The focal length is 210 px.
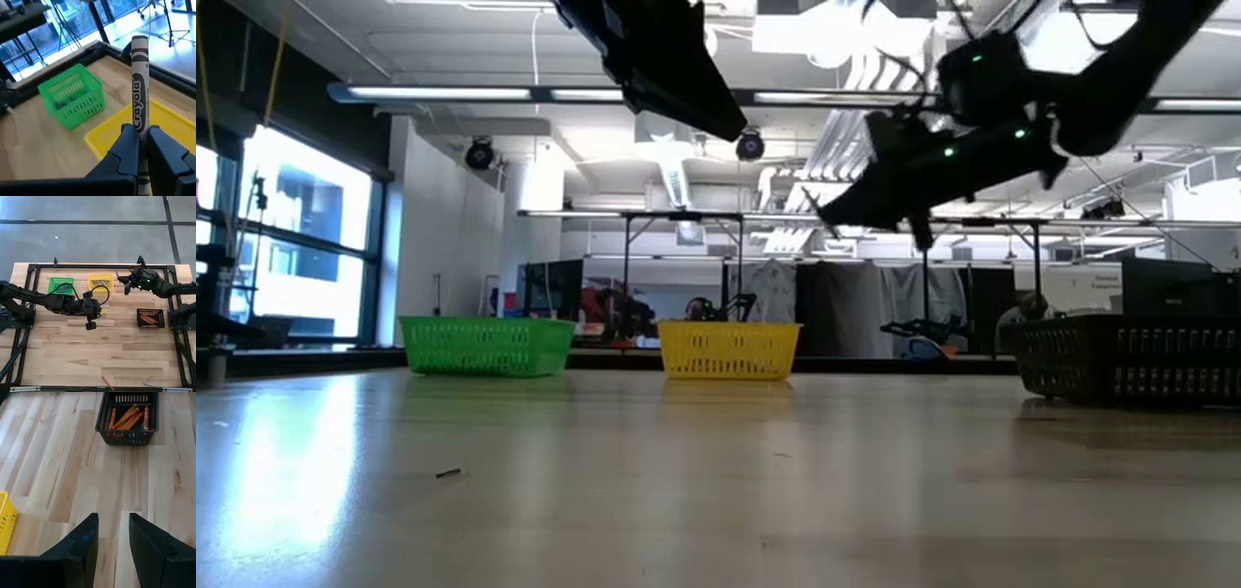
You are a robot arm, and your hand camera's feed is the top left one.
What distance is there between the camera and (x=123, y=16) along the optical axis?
12.425 ft

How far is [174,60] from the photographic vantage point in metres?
2.183

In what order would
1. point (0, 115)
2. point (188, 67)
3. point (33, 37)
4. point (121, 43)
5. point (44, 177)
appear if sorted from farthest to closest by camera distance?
point (33, 37), point (121, 43), point (188, 67), point (0, 115), point (44, 177)

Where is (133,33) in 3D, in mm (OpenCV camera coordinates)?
(546, -963, 3140)

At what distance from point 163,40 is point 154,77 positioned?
2431mm

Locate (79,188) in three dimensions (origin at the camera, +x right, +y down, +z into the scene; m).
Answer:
(-0.003, 0.015, 0.035)

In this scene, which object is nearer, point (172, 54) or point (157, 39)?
point (172, 54)

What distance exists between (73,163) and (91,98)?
0.121m

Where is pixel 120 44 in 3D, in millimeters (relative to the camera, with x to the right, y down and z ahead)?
(326, -767, 3019)

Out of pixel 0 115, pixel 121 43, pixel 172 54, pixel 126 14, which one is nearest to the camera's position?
pixel 0 115

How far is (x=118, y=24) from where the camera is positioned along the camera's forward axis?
12.159 feet

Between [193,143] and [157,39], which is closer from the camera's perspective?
[193,143]

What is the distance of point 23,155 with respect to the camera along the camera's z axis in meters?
0.424

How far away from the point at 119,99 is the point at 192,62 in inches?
72.90

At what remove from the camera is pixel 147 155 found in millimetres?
88

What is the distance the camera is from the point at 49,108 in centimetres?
42.9

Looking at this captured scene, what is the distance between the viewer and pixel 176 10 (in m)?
3.220

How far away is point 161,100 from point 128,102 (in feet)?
0.215

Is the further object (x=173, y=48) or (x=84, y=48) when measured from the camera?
(x=173, y=48)

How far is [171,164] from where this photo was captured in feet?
0.210

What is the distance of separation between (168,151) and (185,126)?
0.664ft

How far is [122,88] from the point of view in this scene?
474mm

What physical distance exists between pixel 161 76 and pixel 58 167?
0.261 metres
